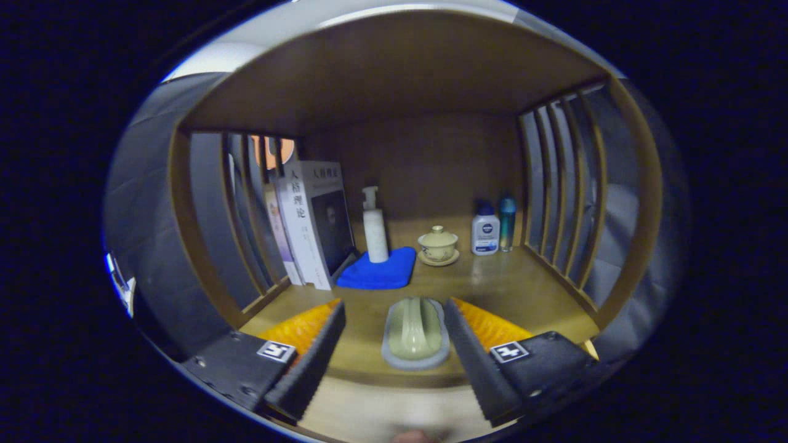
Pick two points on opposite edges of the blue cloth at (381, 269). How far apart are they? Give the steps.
Real size ≈ 14.5 cm
Endpoints: (340, 276), (413, 265)
Size in the image = √((413 − 340)² + (276 − 265)²) = 74 px
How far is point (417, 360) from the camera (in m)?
0.152
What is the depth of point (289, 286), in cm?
35.4
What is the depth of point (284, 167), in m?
0.282
